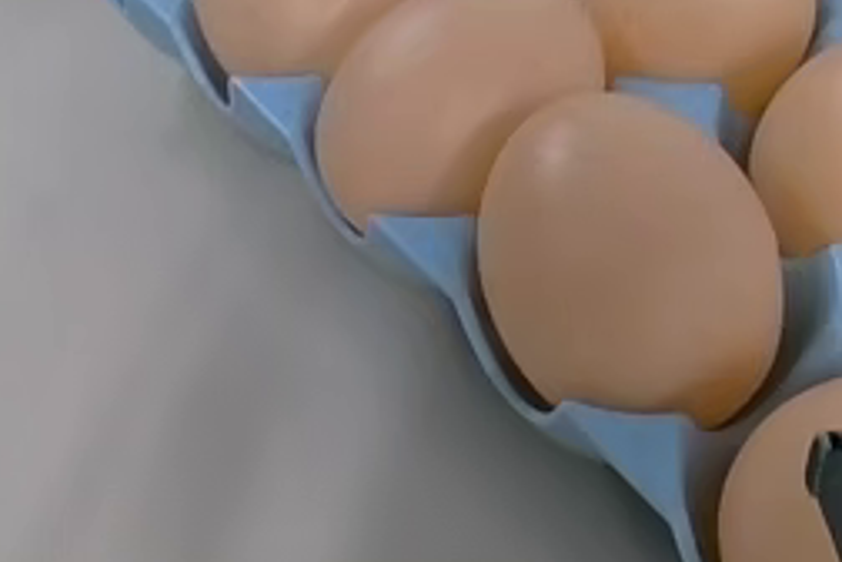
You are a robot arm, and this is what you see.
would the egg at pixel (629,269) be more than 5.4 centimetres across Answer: No
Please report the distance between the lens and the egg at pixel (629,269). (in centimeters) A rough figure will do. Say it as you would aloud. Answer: Eighteen centimetres
